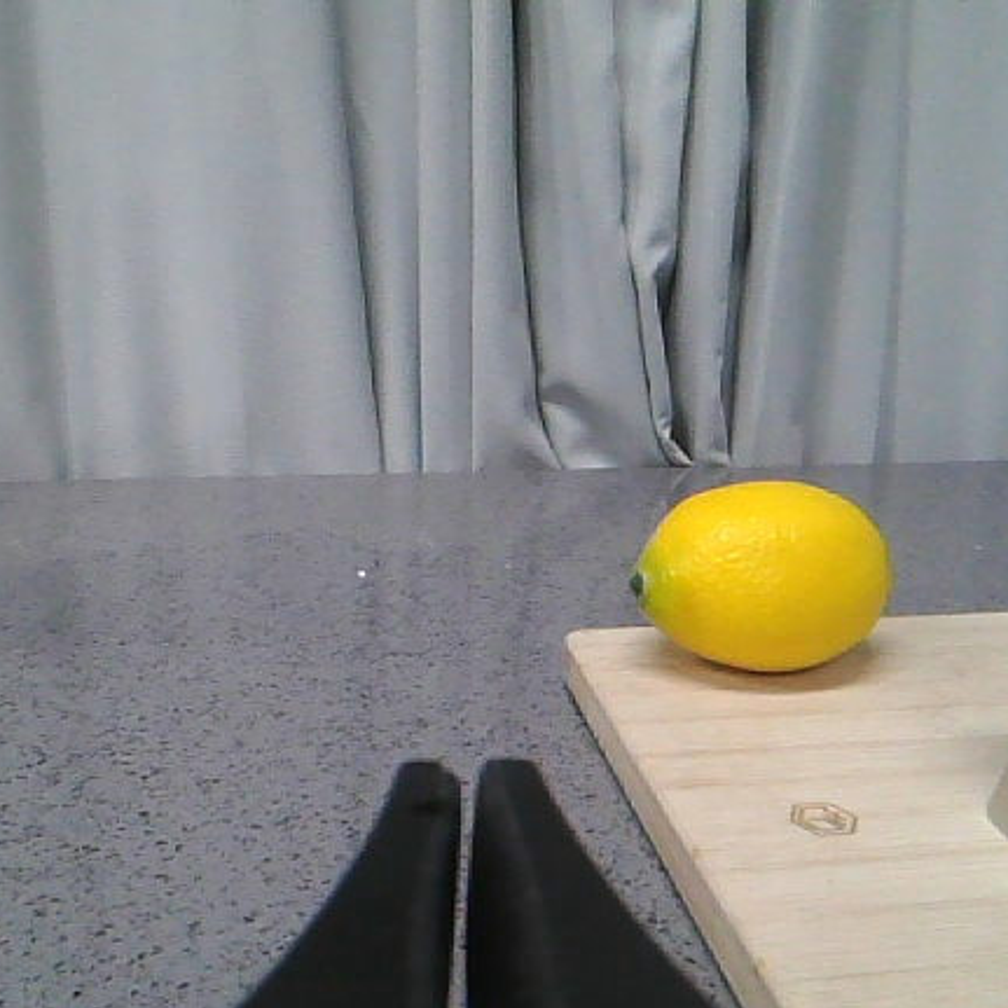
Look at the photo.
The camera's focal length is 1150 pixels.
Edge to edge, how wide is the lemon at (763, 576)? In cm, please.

About 8.5 centimetres across.

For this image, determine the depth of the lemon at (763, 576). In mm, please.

Its depth is about 365 millimetres.

